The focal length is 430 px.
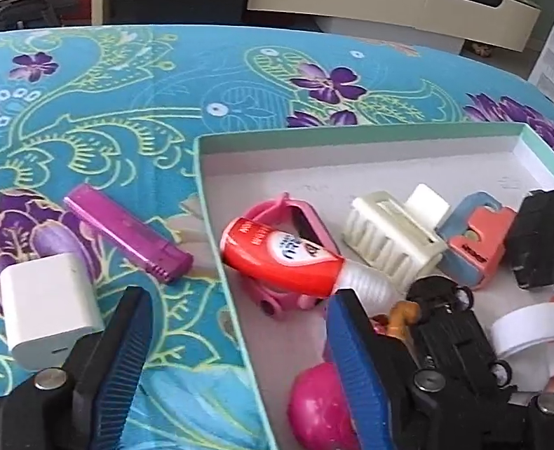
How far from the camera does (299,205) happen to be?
0.229 meters

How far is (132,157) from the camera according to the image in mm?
257

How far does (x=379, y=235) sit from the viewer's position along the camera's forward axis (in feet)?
0.710

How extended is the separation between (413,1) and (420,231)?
4.667 feet

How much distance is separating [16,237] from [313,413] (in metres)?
0.174

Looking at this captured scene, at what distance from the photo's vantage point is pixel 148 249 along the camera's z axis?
0.206 metres

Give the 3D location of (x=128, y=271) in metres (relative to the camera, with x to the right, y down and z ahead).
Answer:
(-0.074, 0.024, 0.207)

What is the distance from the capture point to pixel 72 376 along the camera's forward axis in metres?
0.074

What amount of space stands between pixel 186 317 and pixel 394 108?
254mm

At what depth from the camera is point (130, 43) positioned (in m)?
0.336

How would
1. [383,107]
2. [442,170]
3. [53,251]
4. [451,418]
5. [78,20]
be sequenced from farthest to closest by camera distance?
[78,20] → [383,107] → [442,170] → [53,251] → [451,418]

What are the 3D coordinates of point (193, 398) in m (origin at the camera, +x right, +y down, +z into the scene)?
(-0.034, 0.074, 0.170)

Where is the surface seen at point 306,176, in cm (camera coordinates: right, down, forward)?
(1.9, -3.1, 27.4)

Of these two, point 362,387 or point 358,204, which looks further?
point 358,204

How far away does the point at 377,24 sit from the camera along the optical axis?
1.422 m

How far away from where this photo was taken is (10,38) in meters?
0.312

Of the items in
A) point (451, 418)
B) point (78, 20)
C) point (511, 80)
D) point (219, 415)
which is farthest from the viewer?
point (78, 20)

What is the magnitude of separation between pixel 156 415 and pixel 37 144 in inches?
7.42

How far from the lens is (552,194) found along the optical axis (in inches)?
9.41

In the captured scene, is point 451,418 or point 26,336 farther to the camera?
point 26,336

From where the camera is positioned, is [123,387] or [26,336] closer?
[123,387]

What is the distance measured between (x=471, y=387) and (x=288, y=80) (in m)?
0.274
